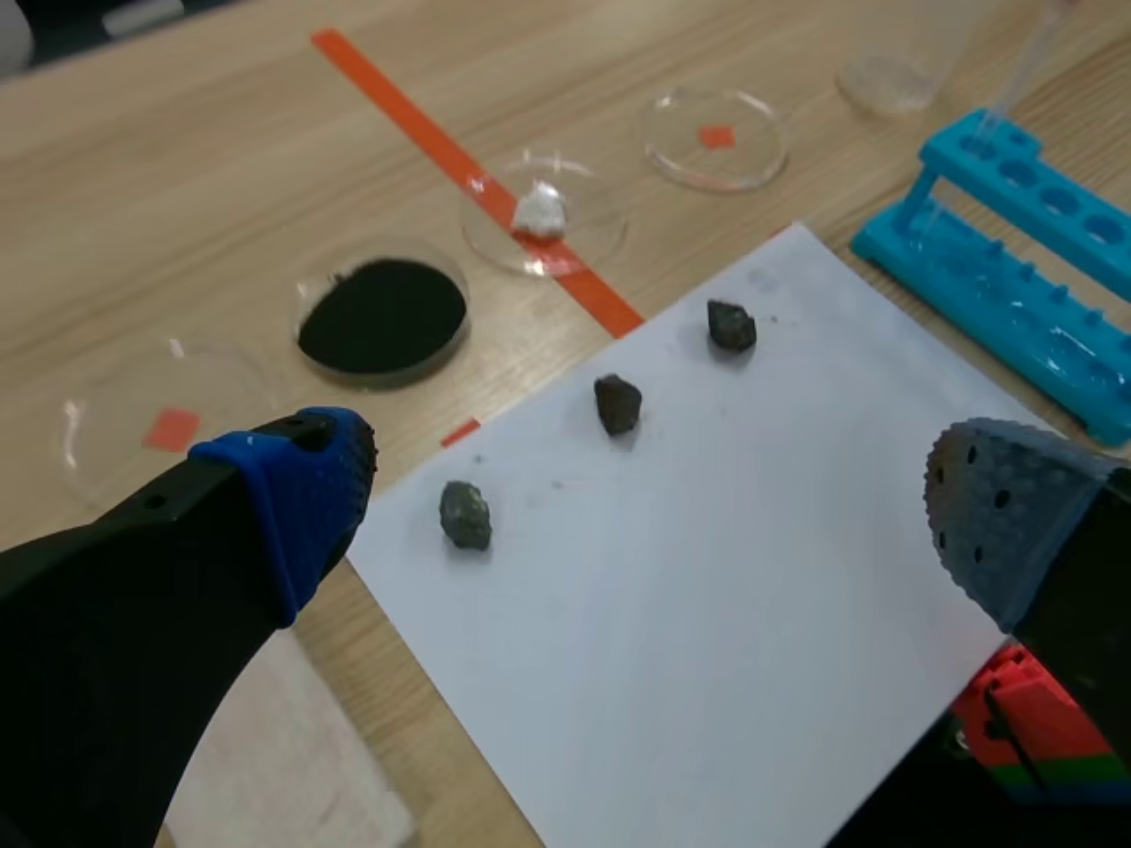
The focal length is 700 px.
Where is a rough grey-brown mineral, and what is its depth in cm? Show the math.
Pixel: (465, 513)
Edges: (465, 483), (465, 548)
Size in pixels = 548 - 483 = 65 px
Physical size ≈ 2.7 cm
Depth = focal length * physical size / size in pixels = 700 * 2.7 / 65 = 29.1 cm
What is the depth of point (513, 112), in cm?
43.6
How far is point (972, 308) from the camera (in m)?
0.351
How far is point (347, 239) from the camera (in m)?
0.376
